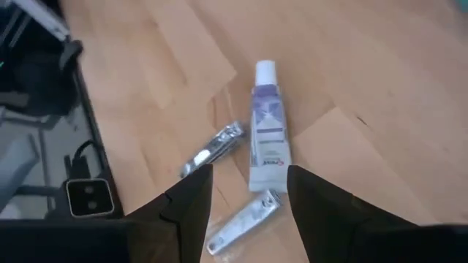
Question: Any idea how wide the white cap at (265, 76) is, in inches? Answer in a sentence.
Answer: The physical width of the white cap at (265, 76) comes out to 0.6 inches.

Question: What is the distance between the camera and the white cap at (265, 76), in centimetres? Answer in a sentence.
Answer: Relative to the camera, the white cap at (265, 76) sits at a depth of 18.1 centimetres.

